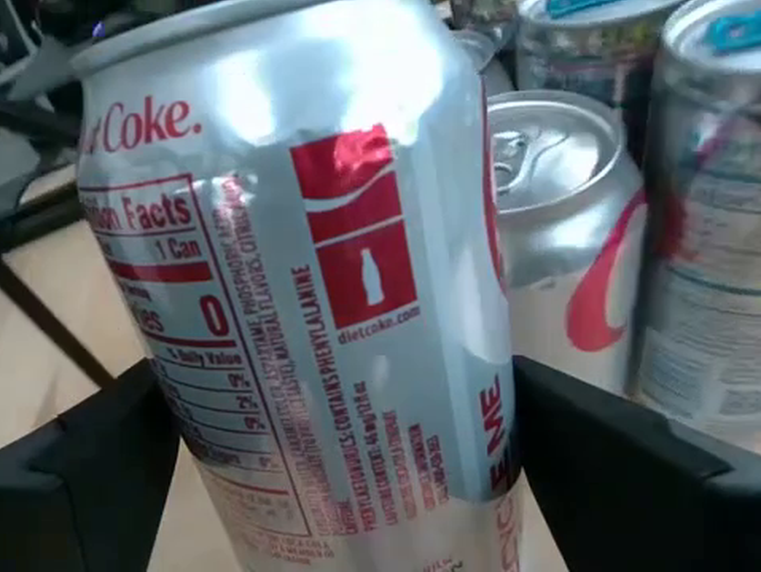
Question: Still short of the silver can located at [721, 364] after the jaws advance 7 cm straight ahead?
a: Yes
b: No
Answer: b

Question: From the gripper's perspective, how far above or below its aim is the silver canned beverage located at [287, 198]?
a: up: 4.4 cm
b: down: 4.4 cm
Answer: a

Question: Give the horizontal offset in the image from the fingertips to the silver canned beverage located at [287, 198].
Answer: Left: 1.2 cm.

Question: How far laterally do the gripper fingers have to travel to be aligned with the silver can located at [721, 364]?
a: right: 11.3 cm
b: left: 11.3 cm
Answer: a

